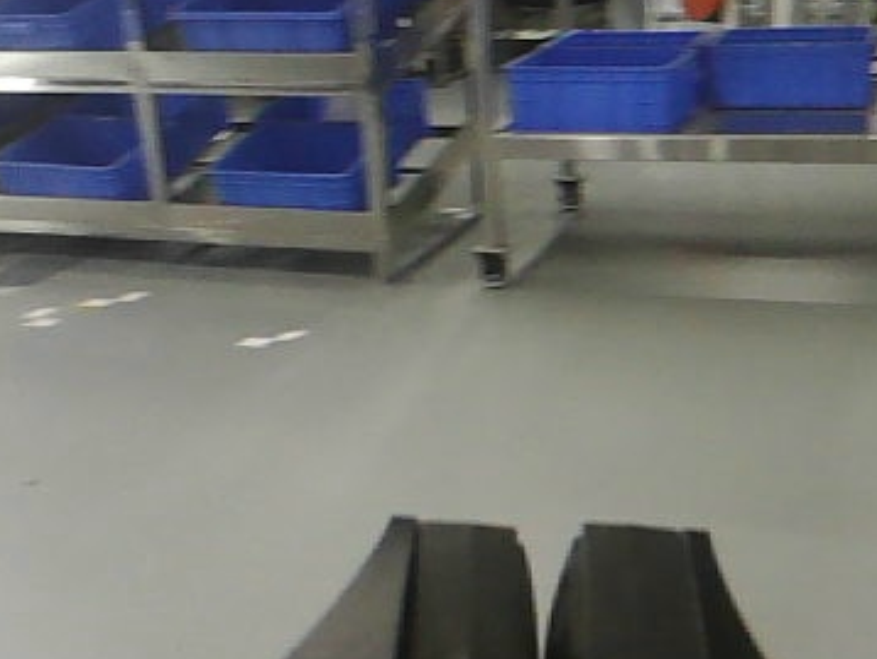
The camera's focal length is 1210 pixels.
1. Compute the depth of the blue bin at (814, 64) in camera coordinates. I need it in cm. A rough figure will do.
298
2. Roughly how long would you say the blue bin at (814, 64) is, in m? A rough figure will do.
0.38
